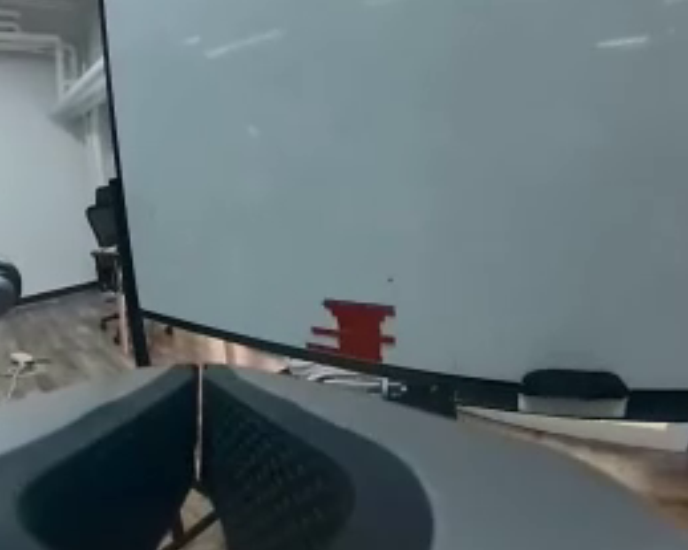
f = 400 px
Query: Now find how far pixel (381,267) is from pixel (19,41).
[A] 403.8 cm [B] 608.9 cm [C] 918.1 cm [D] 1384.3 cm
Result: [A] 403.8 cm
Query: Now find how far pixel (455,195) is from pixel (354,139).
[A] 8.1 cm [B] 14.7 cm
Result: [B] 14.7 cm
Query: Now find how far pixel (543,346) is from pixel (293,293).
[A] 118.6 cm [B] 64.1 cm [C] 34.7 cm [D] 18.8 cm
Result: [C] 34.7 cm
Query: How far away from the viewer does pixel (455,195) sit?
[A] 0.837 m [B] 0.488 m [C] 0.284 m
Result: [B] 0.488 m
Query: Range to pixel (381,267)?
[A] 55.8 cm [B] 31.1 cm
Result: [A] 55.8 cm
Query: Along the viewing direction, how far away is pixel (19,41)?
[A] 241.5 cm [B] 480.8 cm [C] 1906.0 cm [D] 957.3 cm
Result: [A] 241.5 cm
